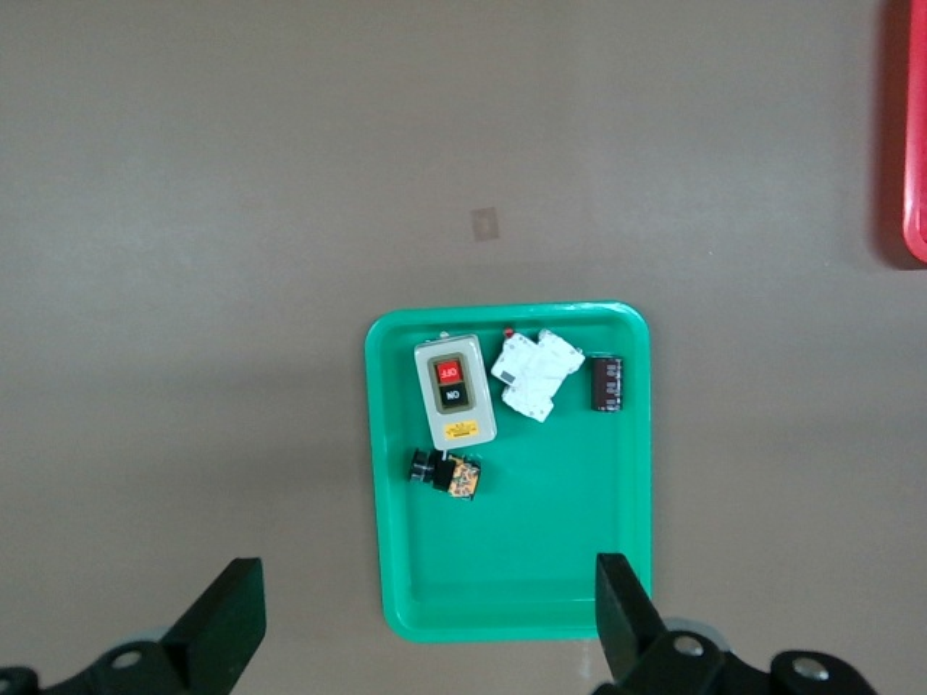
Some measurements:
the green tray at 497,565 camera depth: 57.4 centimetres.
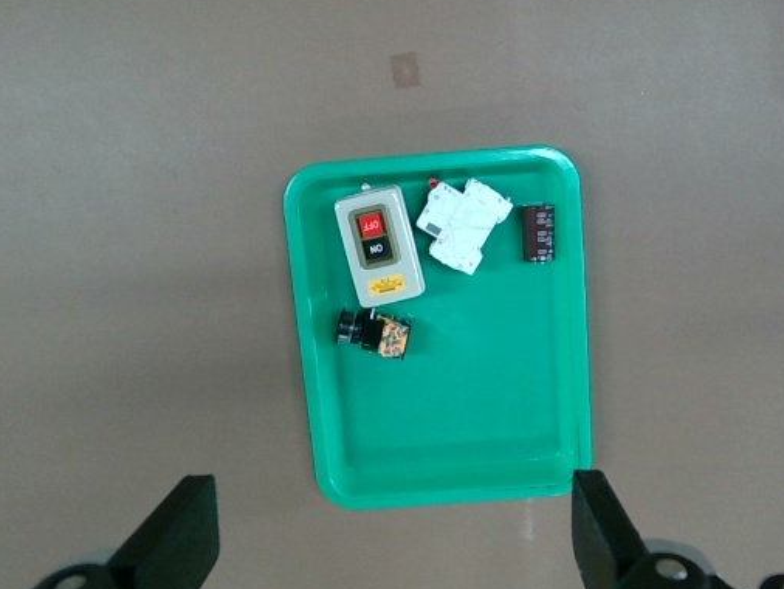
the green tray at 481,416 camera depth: 59.0 centimetres.
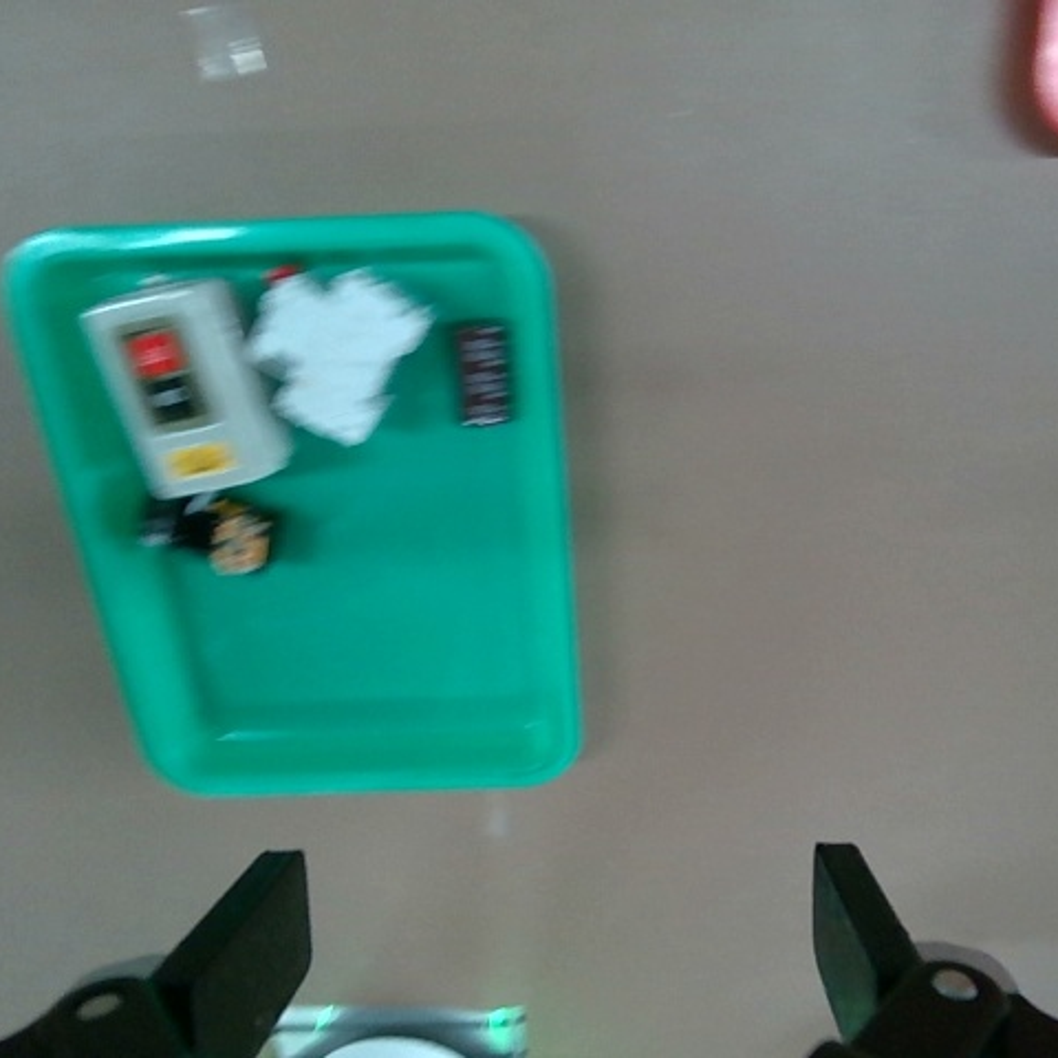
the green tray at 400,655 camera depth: 52.0 centimetres.
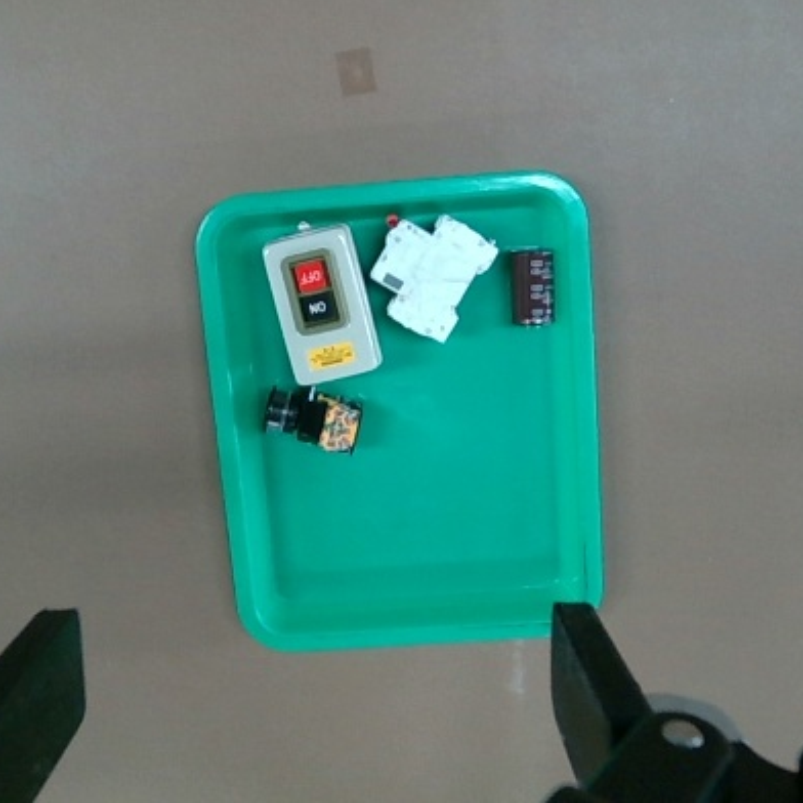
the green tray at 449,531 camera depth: 58.9 centimetres.
